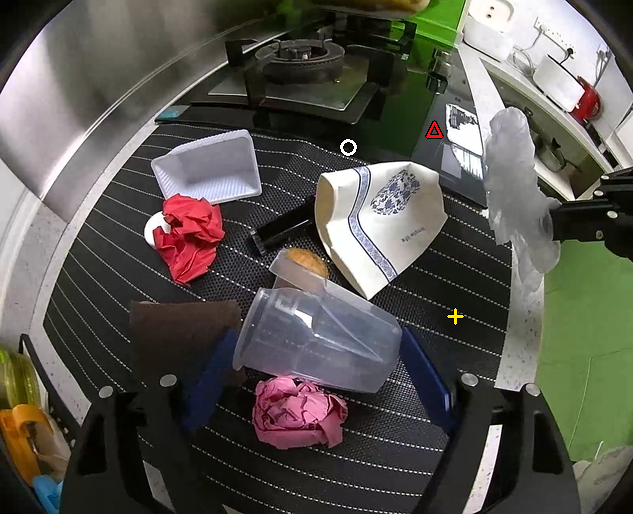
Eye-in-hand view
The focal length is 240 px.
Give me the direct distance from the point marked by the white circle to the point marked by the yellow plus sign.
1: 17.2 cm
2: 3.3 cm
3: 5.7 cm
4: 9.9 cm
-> 1
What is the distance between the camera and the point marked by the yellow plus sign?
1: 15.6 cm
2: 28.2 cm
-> 1
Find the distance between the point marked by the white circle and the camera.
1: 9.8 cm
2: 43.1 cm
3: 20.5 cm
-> 3
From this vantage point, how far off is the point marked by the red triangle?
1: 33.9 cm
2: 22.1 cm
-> 2
